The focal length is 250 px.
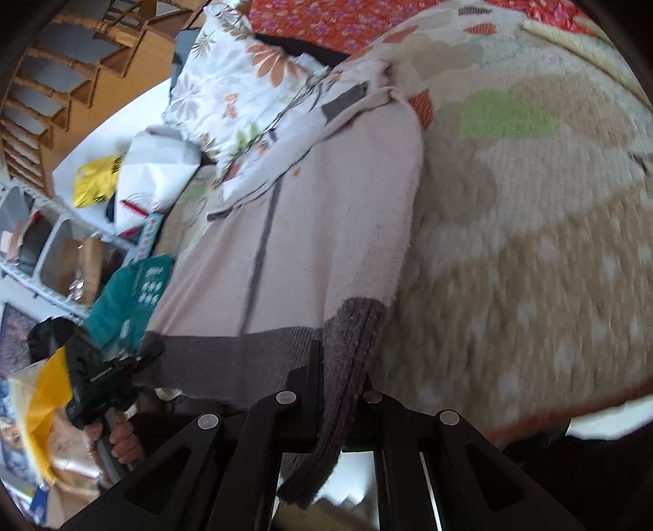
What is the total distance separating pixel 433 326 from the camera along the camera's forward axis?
0.436 ft

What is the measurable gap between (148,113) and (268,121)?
69.0cm

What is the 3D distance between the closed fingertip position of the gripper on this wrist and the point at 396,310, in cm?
5.5

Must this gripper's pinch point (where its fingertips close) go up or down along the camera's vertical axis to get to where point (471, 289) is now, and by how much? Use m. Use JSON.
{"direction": "up", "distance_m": 0.032}

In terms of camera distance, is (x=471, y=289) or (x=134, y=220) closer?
(x=471, y=289)

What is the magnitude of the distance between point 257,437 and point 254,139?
0.69m

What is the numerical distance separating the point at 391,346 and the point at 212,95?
73.7 centimetres

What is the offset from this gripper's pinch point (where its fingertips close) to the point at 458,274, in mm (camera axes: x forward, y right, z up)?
(1, 77, 40)

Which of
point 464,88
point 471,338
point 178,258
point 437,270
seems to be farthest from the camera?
point 178,258

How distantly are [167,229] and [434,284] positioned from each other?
945 millimetres

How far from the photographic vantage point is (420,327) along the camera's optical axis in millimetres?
139

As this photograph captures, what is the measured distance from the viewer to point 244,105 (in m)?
0.50

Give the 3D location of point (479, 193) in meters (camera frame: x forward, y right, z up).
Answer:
(0.132, 0.102, 0.057)

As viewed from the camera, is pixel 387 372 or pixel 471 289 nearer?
pixel 471 289

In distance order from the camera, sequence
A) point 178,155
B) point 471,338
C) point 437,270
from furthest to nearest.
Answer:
1. point 178,155
2. point 437,270
3. point 471,338

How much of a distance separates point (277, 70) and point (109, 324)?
980mm

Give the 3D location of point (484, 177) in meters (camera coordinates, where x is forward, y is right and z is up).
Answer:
(0.131, 0.108, 0.068)

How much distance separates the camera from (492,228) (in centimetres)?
12.1

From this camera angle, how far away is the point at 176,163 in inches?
30.04

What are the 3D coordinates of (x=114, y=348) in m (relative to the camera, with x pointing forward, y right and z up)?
(0.637, -0.738, -0.239)

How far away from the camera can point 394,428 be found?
0.206ft

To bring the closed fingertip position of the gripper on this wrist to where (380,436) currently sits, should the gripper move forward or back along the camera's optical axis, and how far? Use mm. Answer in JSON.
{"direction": "back", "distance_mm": 65}

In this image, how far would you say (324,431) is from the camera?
2.73 inches

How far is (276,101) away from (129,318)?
77.4 cm

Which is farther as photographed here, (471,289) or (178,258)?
(178,258)

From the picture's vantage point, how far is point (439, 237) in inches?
5.71

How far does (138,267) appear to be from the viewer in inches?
27.91
